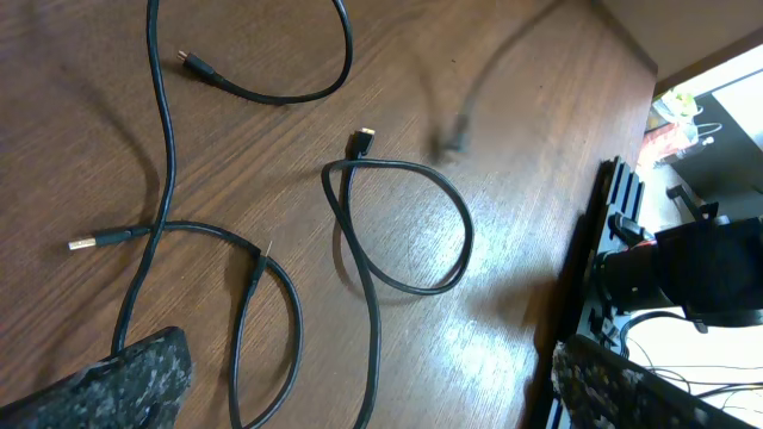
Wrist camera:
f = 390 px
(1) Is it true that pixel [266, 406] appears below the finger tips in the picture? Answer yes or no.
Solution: Yes
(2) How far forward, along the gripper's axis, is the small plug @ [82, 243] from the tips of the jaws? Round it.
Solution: About 5 inches
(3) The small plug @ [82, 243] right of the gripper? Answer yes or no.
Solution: No
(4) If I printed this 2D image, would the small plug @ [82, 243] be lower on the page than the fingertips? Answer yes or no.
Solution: No
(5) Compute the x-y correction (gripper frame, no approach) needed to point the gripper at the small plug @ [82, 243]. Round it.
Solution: Left: 7 inches / down: 2 inches
